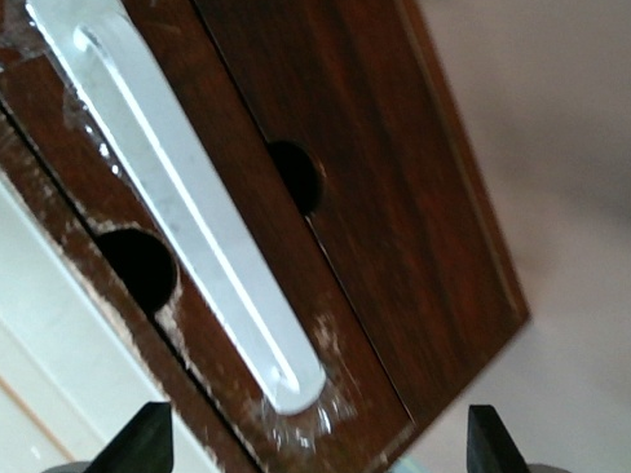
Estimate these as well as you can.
Operator: Check whether the distance from the camera to pixel (x=29, y=171) is below 8 centimeters. Answer in JSON.
Robot: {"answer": false}
Operator: What's the straight distance from the cream cabinet panel at (x=14, y=346) over to the long white bar handle at (x=176, y=188)? Answer in centimeters. Answer in JSON.
Robot: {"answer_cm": 8.8}
Operator: What's the distance to the cream cabinet panel at (x=14, y=346) from the camera position? Answer in centimeters. Answer in JSON.
Robot: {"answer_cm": 20.4}
Operator: Between pixel (x=113, y=366) and pixel (x=440, y=328), which is nearer the lens? Answer in JSON.
Robot: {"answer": "pixel (x=113, y=366)"}
